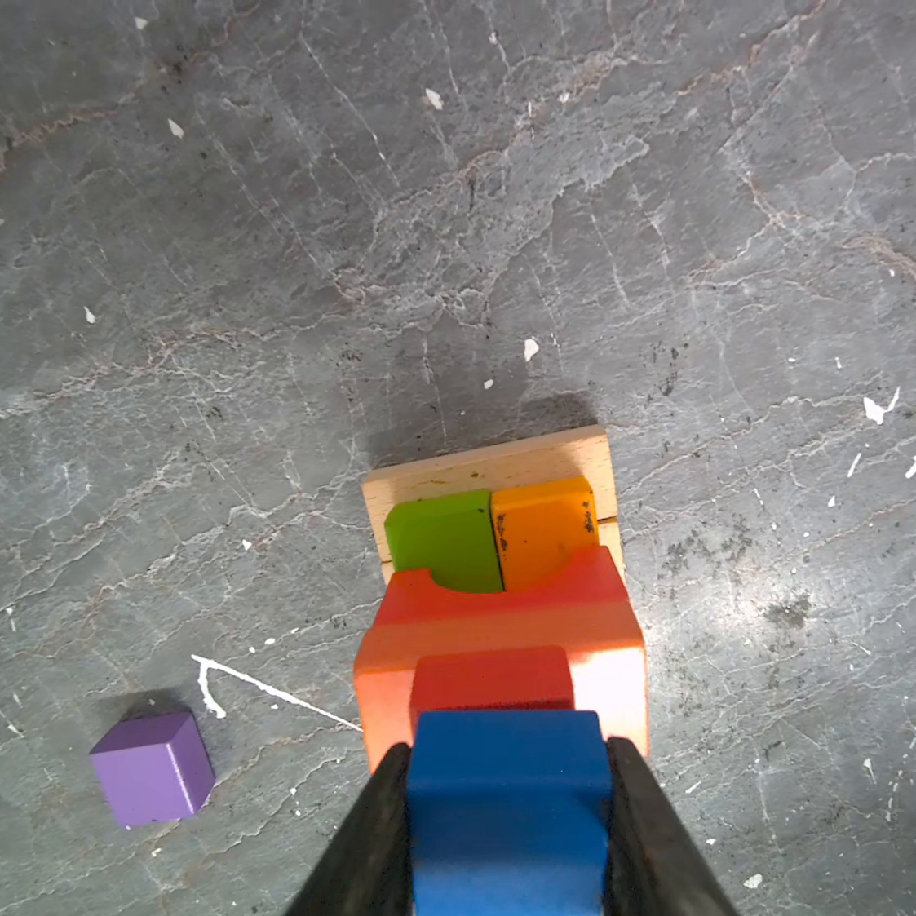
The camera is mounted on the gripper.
measured fingertip distance to the blue cube at (507,814) = 1.7 cm.
